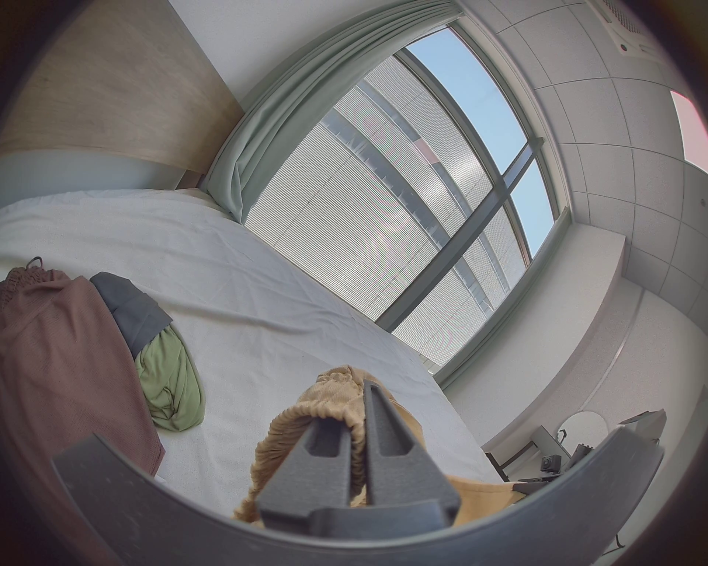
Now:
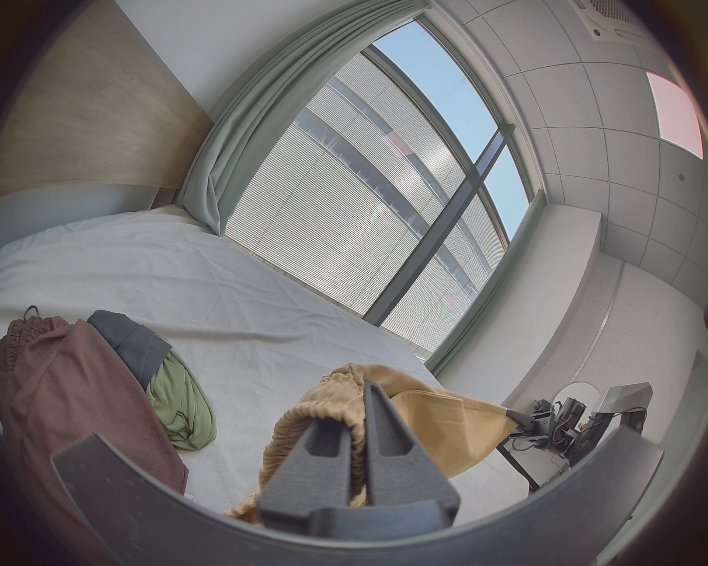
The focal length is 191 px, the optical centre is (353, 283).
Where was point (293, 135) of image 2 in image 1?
[321, 136]
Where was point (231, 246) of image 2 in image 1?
[250, 235]
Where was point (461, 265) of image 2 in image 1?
[479, 280]
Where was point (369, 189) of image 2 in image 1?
[392, 196]
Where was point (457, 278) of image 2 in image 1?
[474, 293]
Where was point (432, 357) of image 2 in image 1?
[440, 371]
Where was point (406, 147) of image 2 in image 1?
[432, 156]
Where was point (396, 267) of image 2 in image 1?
[413, 275]
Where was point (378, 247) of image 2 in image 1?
[396, 253]
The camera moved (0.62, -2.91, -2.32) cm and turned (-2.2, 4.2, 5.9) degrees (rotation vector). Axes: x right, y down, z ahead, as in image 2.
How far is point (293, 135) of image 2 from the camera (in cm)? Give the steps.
Same point in image 1: (321, 136)
Lens distortion: too large to triangulate
Estimated depth: about 91.0 cm
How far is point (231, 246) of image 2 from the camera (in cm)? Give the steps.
Same point in image 1: (250, 235)
Lens distortion: too large to triangulate
Estimated depth: about 89.8 cm
